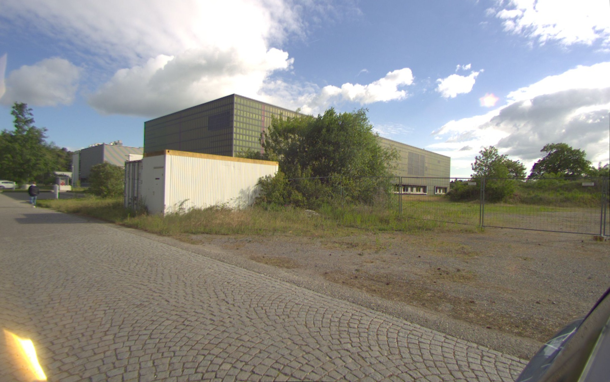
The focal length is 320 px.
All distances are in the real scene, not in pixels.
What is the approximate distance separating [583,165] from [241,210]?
8370 cm

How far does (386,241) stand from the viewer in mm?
8802

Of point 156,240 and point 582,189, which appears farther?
point 582,189

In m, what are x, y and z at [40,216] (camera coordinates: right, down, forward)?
(-11.27, 1.22, 13.64)

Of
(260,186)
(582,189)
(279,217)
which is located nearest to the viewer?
(279,217)

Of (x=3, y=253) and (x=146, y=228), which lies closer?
(x=3, y=253)

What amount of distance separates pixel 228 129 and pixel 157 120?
1758 cm

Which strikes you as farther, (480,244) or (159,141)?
(159,141)

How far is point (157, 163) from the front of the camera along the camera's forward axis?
13.1 m

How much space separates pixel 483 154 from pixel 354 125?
34.9 m

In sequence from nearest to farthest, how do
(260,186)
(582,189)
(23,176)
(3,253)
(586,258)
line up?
(3,253) → (586,258) → (260,186) → (582,189) → (23,176)

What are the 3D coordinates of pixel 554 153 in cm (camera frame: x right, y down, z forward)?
(5935, -761, 7368)

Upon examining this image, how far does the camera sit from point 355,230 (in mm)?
11069

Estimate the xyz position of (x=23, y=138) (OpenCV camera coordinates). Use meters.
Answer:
(-46.24, -7.77, 52.68)

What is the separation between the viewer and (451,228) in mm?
11937

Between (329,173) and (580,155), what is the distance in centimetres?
7603

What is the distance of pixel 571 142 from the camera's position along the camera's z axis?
71.3 metres

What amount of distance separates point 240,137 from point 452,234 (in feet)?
82.7

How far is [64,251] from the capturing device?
686 cm

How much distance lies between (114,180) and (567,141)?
89.4m

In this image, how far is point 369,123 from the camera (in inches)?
847

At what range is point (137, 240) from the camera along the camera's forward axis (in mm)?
8290

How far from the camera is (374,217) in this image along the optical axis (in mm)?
13131
